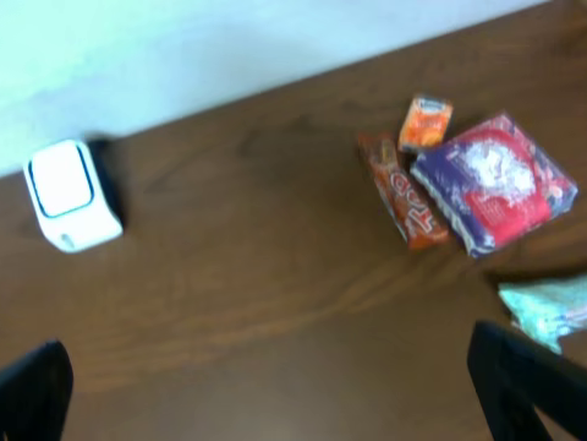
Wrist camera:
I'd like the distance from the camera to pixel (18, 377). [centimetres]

Roughly 7.2 cm

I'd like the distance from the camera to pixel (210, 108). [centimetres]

Roughly 60.2 cm

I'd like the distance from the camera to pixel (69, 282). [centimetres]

Roughly 50.6 cm

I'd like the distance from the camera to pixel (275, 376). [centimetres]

Roughly 44.9 cm

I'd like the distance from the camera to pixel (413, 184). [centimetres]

Roughly 50.8 cm

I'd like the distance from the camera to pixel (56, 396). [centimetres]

Roughly 8.5 cm

